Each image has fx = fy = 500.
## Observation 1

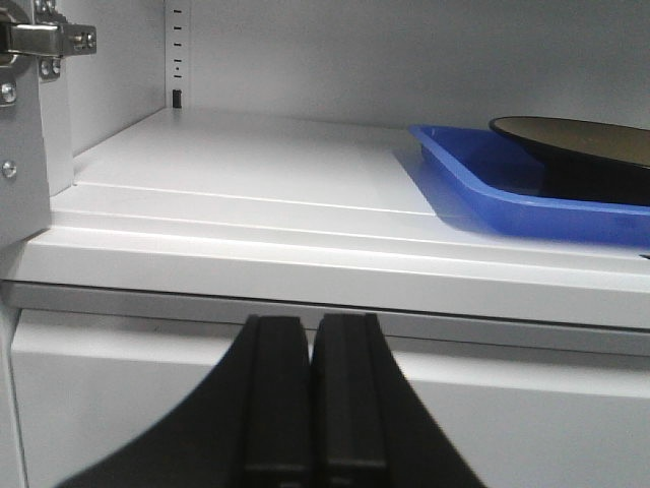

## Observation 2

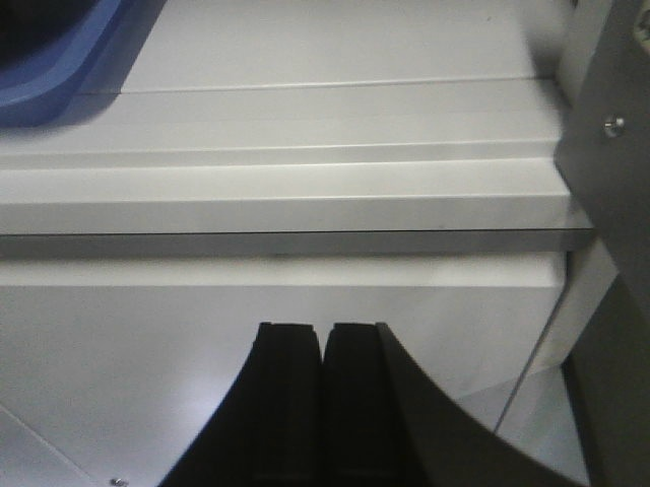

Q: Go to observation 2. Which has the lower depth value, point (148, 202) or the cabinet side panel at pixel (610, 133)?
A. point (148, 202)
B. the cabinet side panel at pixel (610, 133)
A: B.
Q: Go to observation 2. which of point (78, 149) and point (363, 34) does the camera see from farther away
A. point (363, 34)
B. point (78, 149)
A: A.
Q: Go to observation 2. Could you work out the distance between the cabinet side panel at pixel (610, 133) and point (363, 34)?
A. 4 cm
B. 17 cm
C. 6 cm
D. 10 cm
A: B.
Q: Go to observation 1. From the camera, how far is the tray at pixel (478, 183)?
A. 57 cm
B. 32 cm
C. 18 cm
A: B.
